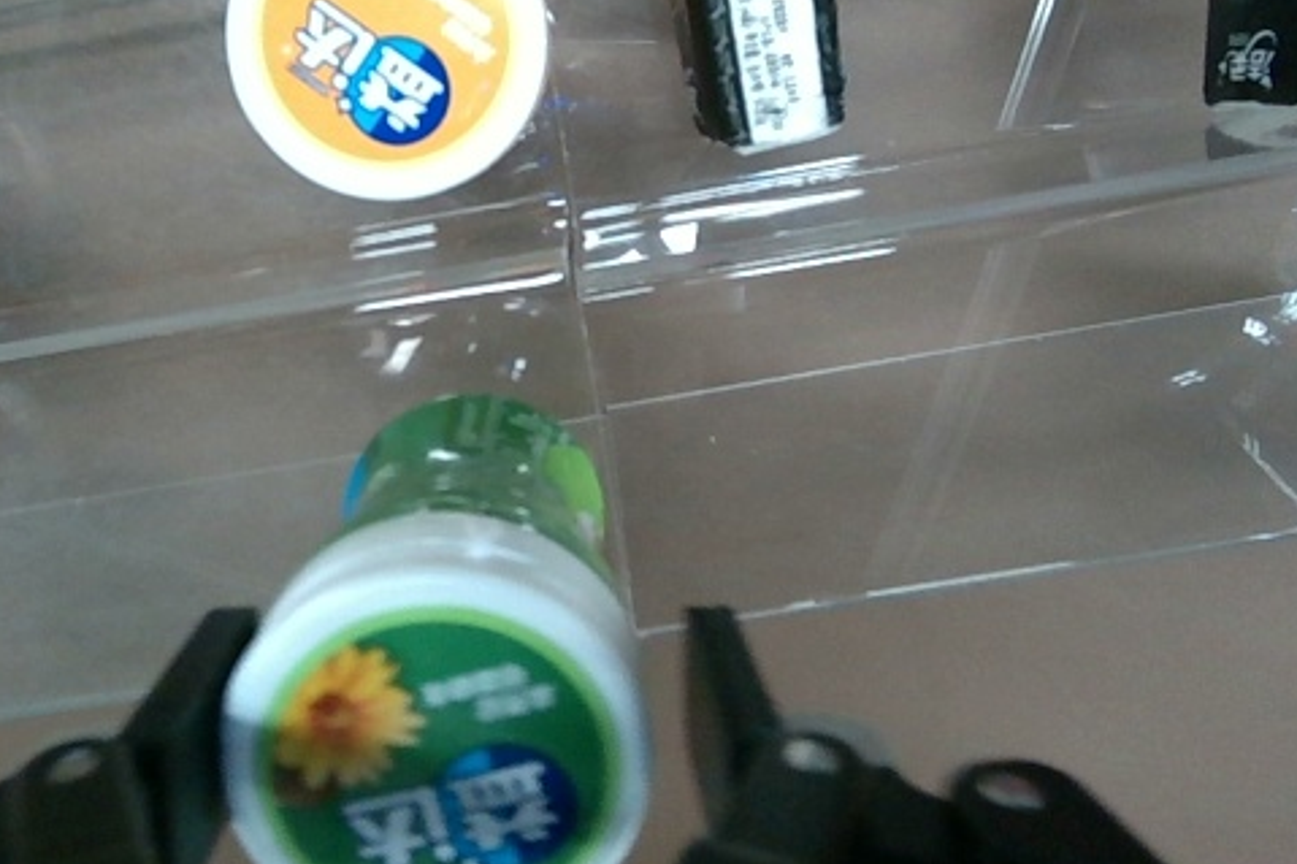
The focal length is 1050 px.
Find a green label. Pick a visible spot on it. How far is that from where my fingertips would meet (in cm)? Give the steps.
Where the fingertips would meet: at (480, 641), depth ≈ 15.5 cm
Green label: at (442, 716), depth ≈ 12.6 cm
Forward = object depth - fingertip depth = 12.6 - 15.5 = -2.9 cm
Right of the fingertips ≈ -0.3 cm
Down from the fingertips ≈ -0.1 cm
Distance = √(forward² + right² + down²) = √((-2.9)² + (-0.3)² + (-0.1)²) = 2.9 cm
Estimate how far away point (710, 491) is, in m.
0.363
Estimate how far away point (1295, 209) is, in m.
0.340
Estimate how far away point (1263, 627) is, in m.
0.367
